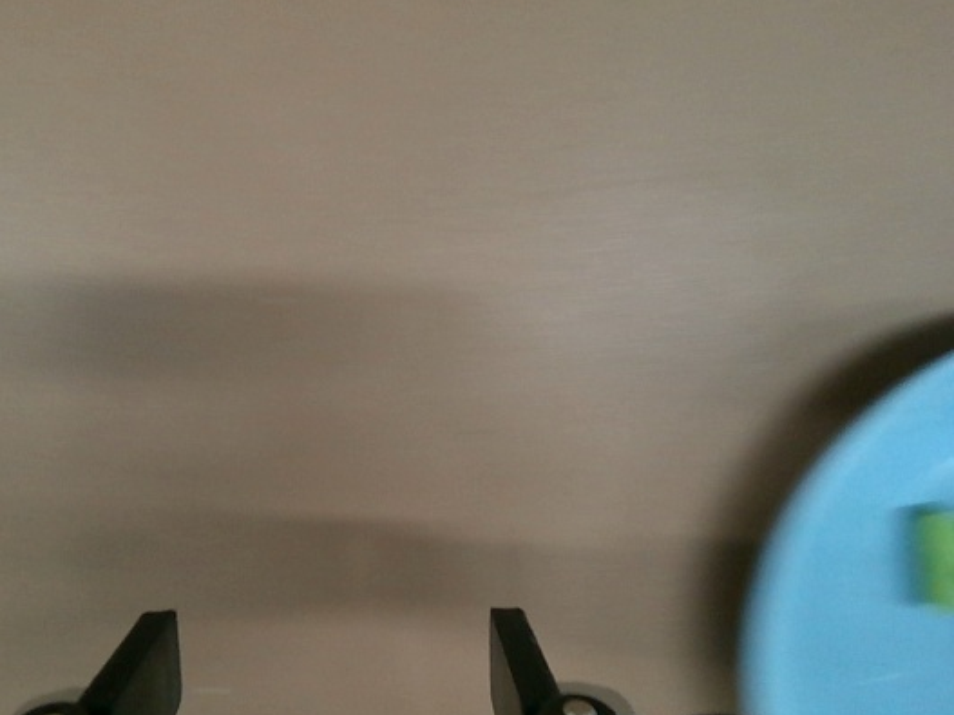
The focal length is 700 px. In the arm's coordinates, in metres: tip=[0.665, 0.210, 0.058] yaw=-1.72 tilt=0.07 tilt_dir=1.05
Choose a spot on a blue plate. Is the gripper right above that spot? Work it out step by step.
Blue plate: pixel (848, 665)
Where the gripper would land: (356, 549)
Error right in the picture ~ 0.153 m
Error up in the picture ~ -0.036 m
Picture right, in the arm's axes = (cos(yaw), sin(yaw)) = (cos(-1.72), sin(-1.72)) = (-0.149, -0.989)
Picture up, in the arm's axes = (-sin(yaw), cos(yaw)) = (0.989, -0.149)
Move = error right * picture right + error up * picture up = 0.153 * (-0.149, -0.989) + (-0.036) * (0.989, -0.149) = (-0.058, -0.146) m
Target = tip + move = (0.665, 0.210) + (-0.058, -0.146) = (0.607, 0.064) m
Distance to move = sqrt((-0.058)**2 + (-0.146)**2) = 0.157 m
Lined up (within 0.02 m)? 0.157 >= 0.02, so no
